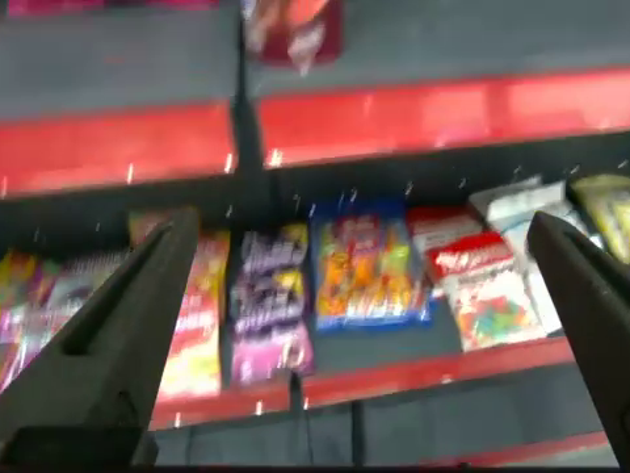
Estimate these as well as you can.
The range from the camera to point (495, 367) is 59.2 cm.
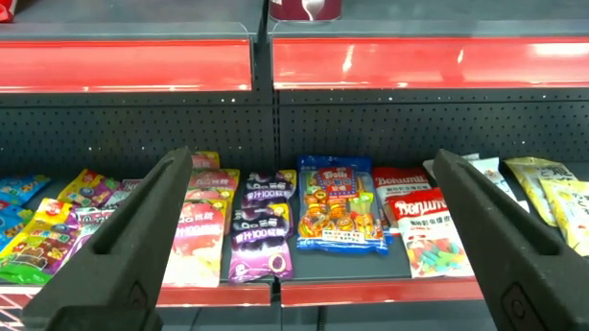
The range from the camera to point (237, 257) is 54.3 cm.
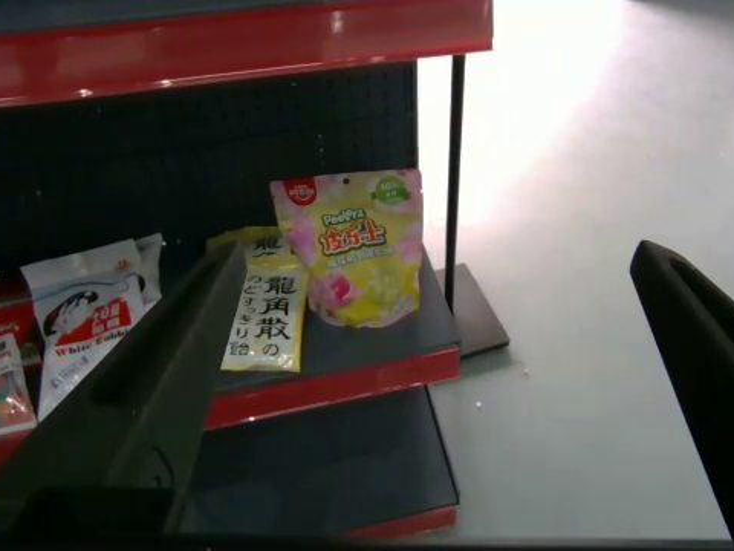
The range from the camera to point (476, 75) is 210.8 cm.
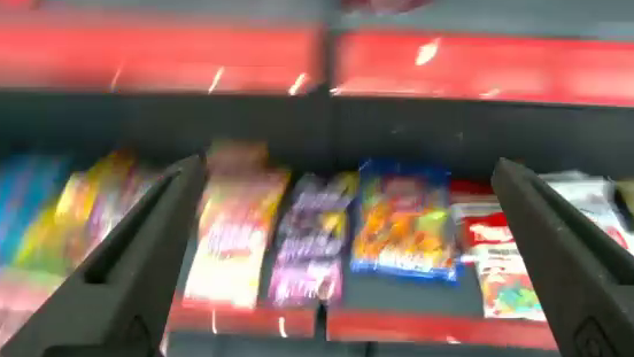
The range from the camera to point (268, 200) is 64.6 cm.
